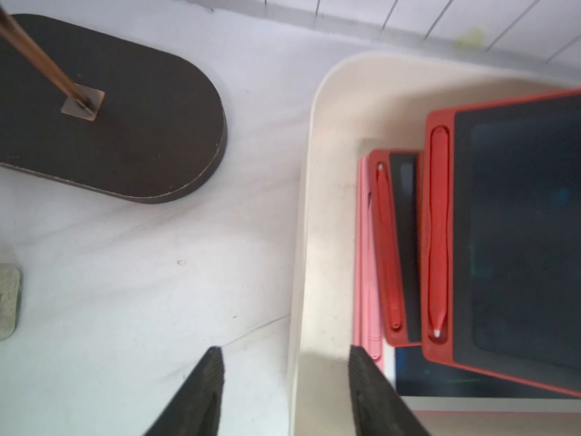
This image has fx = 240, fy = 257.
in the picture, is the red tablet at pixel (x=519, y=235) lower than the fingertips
no
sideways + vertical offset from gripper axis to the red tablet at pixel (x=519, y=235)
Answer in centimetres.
right 12.5 cm and up 2.3 cm
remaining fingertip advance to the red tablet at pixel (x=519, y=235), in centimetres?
4.8 cm
